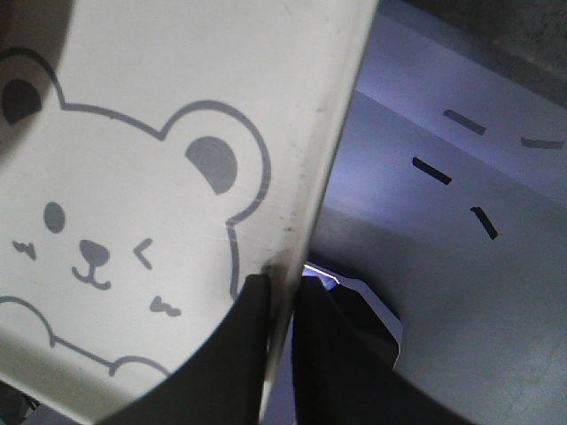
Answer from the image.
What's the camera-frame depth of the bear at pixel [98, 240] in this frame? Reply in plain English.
14.2 cm or so.

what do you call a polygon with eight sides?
it's called an octagon.

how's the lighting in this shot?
it's fairly dim and uneven, with a bluish-purple glow on part of the grey surface.

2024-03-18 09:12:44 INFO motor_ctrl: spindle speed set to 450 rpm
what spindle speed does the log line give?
450 rpm

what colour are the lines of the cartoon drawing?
they're grey.

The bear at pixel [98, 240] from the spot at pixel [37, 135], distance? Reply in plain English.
Best guess: 3.9 cm.

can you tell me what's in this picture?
a dark gripper is at the edge of a pale, flat item with a winking cartoon bear drawn on it, above a smooth grey surface with a few dark slots.

